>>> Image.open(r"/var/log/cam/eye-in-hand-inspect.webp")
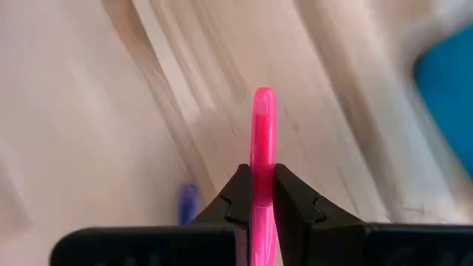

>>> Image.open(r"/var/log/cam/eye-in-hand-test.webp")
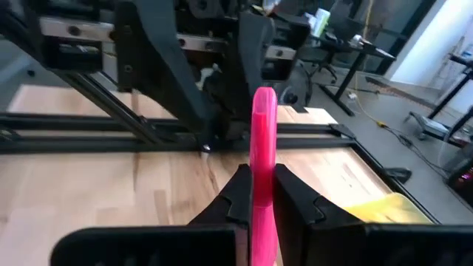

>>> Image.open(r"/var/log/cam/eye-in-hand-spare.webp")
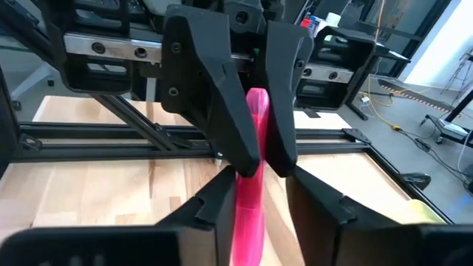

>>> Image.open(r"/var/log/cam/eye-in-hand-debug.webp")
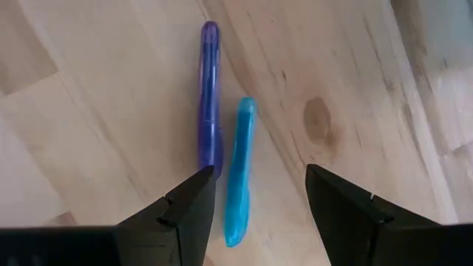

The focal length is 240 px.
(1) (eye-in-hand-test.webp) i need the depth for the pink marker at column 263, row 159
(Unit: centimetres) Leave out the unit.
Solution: 9.5
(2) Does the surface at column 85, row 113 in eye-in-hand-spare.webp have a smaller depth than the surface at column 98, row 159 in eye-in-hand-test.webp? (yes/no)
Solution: No
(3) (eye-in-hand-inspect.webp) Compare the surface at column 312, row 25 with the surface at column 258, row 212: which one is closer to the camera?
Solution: surface at column 258, row 212
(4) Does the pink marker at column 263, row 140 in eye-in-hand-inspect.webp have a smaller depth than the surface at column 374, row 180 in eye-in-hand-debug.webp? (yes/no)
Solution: Yes
